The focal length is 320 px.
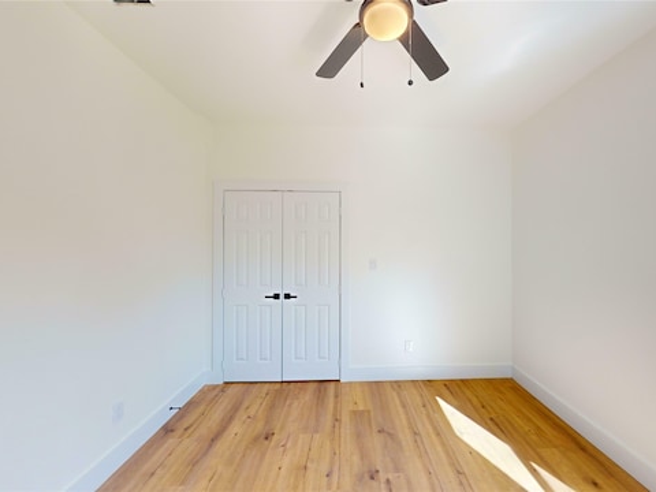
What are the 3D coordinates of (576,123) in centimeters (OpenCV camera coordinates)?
(192, -94, 223)

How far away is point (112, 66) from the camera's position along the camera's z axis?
2146 millimetres

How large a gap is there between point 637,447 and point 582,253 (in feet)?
4.09

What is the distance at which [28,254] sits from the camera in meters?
1.65

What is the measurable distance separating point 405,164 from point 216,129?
77.8 inches

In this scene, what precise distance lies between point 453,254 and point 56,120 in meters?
3.15

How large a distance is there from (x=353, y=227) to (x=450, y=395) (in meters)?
1.87

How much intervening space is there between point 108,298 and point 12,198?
0.76 metres

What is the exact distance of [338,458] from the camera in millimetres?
2080

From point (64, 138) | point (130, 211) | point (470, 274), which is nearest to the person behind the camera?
point (64, 138)

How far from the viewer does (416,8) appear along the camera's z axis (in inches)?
63.2

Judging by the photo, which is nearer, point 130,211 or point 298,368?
point 130,211

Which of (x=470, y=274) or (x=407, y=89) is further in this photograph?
(x=470, y=274)

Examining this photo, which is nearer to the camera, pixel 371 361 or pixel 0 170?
pixel 0 170

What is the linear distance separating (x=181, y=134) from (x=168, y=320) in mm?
1588

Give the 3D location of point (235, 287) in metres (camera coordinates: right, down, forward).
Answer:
(-0.92, 0.43, 3.40)

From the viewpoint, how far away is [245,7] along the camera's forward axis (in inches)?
67.6

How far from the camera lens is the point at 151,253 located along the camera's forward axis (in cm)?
254

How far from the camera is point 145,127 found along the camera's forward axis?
247 cm

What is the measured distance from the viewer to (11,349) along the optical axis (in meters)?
1.58

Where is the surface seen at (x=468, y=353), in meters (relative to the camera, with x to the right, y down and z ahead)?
(1.50, 1.14, 3.20)

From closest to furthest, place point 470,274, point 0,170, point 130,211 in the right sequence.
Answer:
point 0,170
point 130,211
point 470,274

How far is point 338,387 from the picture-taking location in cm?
316
